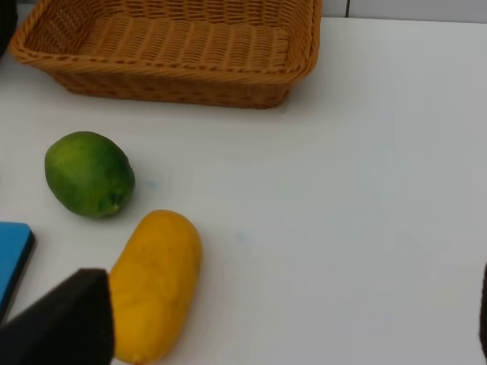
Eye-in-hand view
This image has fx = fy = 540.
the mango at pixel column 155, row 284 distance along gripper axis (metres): 0.202
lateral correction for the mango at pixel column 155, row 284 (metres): 0.082 to the left
